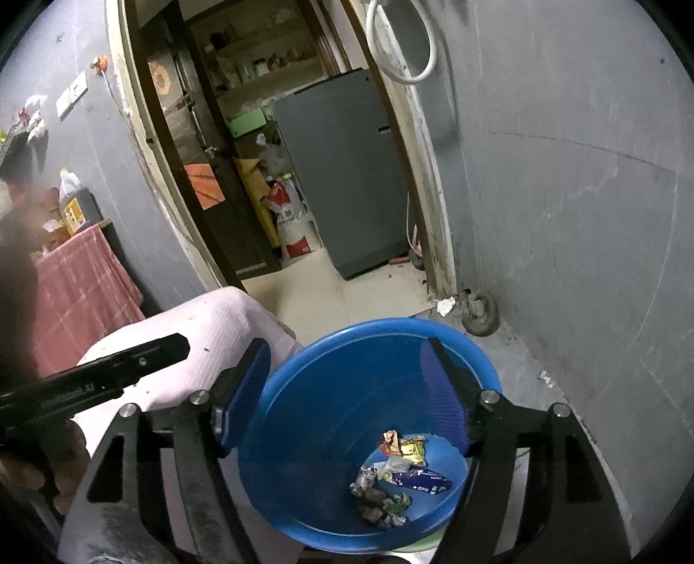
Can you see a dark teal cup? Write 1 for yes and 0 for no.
0

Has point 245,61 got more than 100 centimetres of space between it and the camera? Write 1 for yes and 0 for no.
1

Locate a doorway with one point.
269,152

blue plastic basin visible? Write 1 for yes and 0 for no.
1

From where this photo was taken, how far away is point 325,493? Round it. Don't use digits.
thirty centimetres

